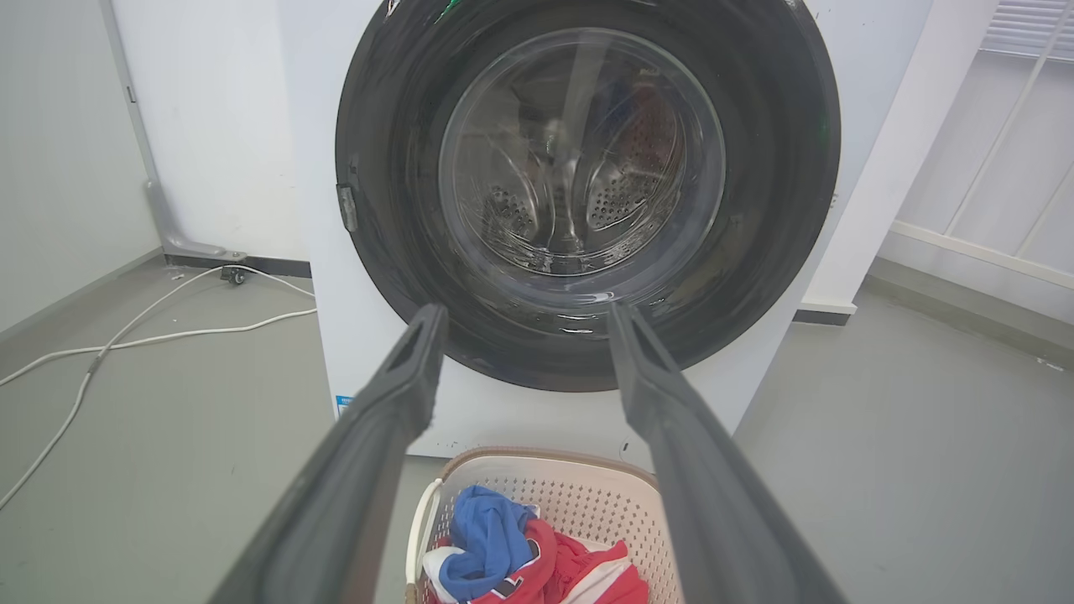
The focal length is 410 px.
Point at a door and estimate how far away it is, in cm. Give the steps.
Location: (780, 210)
Opposite edges: (337, 196), (831, 196)
Size in pixels = 831 − 337 = 494 px
Physical size ≈ 49.6 cm
Distance from the camera = focal length × physical size ÷ size in pixels = 410 × 49.6 ÷ 494 = 41.2 cm
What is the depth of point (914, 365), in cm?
109.5
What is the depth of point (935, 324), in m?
1.310
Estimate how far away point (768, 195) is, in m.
0.415
